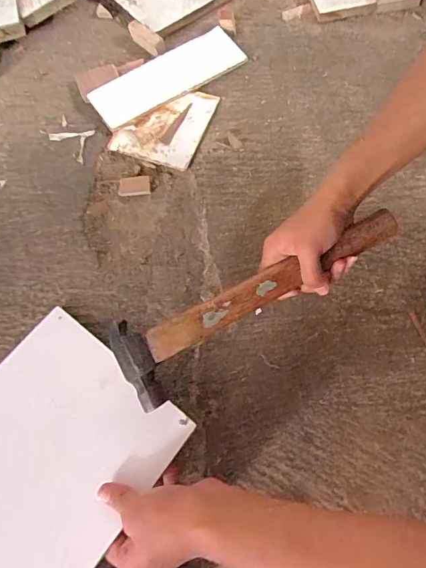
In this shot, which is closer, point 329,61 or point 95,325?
point 95,325

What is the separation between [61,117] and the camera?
620mm

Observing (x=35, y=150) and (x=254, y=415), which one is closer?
(x=254, y=415)

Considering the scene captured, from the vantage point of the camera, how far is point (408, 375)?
0.44 meters

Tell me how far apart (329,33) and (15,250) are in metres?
0.57

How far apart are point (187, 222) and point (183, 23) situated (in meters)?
0.36

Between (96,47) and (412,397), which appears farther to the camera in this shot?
(96,47)

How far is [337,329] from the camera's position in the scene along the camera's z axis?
471 mm

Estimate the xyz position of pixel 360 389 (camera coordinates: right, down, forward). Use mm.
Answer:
(166, 115, 449)

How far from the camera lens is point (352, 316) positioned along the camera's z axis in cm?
47.2

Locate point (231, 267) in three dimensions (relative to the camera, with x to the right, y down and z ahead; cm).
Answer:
(2.6, -2.3, 51.5)

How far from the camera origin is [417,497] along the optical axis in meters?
0.41

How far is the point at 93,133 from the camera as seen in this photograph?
0.60 metres

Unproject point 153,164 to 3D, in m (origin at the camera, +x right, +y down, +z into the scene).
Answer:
(-0.081, -0.172, 0.578)

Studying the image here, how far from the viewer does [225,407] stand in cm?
47.1

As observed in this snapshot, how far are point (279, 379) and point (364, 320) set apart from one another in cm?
12.1

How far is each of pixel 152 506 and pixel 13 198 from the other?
1.403 feet

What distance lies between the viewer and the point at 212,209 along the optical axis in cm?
54.5

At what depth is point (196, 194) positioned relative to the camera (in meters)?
0.56

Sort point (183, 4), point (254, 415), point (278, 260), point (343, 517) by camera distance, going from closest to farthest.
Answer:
point (343, 517) → point (278, 260) → point (254, 415) → point (183, 4)

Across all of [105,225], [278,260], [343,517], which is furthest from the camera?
[105,225]

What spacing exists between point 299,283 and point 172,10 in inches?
21.02

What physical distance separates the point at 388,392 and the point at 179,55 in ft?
1.85
